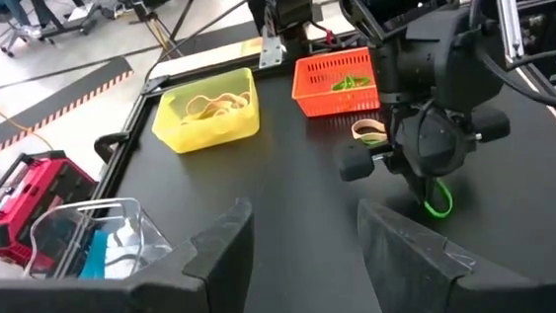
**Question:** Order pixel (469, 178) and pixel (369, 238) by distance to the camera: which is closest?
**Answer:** Pixel (369, 238).

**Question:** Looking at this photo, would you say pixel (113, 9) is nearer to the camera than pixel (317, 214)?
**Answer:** No.

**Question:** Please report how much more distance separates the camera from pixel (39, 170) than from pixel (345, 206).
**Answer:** 113.0 cm.

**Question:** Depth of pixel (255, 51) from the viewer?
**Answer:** 76.1 cm.

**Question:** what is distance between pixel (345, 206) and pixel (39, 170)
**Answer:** 169.6 cm.

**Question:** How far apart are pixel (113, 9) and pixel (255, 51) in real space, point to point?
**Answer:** 435.3 cm.

